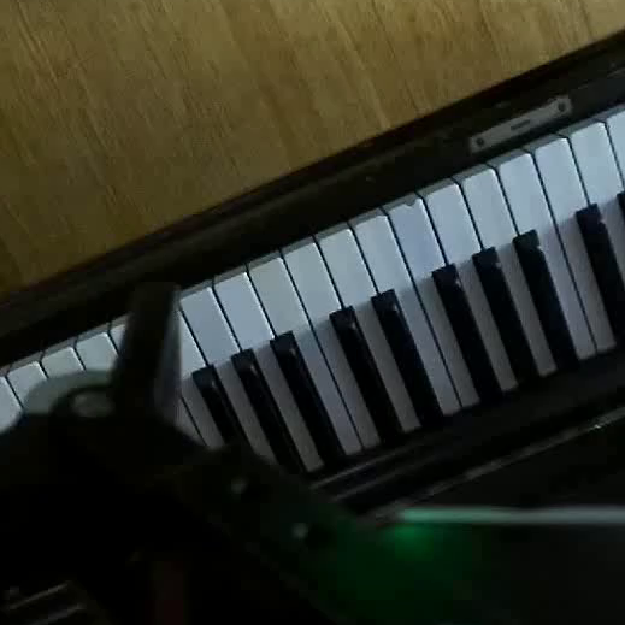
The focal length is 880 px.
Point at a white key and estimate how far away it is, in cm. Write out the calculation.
Pixel: (516, 171)
Edges: (511, 157), (580, 357)
Span in the image = √((580 − 511)² + (357 − 157)²) = 212 px
Real span ≈ 13.8 cm
Depth = focal length × real span / span in the image = 880 × 13.8 / 212 = 57.3 cm
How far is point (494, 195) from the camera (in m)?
0.54
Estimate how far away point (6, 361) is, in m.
0.57
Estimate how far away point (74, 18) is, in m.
1.23
